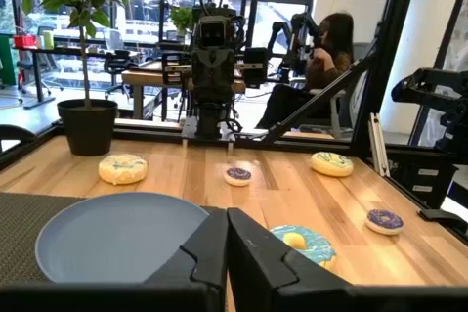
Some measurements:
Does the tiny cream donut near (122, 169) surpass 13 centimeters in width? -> No.
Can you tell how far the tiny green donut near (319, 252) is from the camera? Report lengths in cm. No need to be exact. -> About 35 centimeters.
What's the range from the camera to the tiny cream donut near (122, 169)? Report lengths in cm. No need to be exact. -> About 53 centimeters.
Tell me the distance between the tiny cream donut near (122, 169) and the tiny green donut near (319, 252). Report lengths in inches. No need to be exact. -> About 13 inches.
